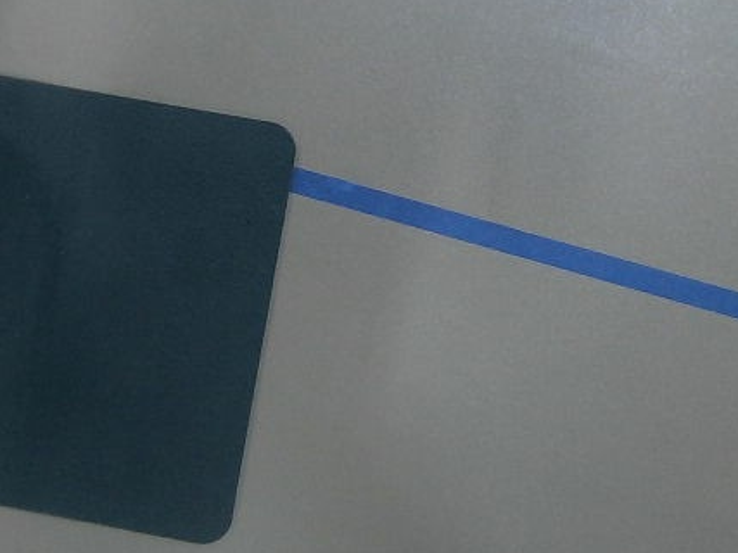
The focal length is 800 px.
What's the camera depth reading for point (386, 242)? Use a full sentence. Measured from the camera, point (386, 242) is 31.1 centimeters away.
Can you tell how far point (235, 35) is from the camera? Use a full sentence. Point (235, 35) is at a depth of 30.9 centimeters.
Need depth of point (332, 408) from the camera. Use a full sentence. The camera depth at point (332, 408) is 31.4 centimeters.
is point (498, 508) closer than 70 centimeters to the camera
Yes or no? yes
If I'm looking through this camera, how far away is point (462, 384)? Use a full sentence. Point (462, 384) has a depth from the camera of 31.3 centimeters.
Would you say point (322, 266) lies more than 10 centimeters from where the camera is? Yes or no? yes
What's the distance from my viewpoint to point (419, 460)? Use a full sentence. The camera sees point (419, 460) at a depth of 31.4 centimeters.
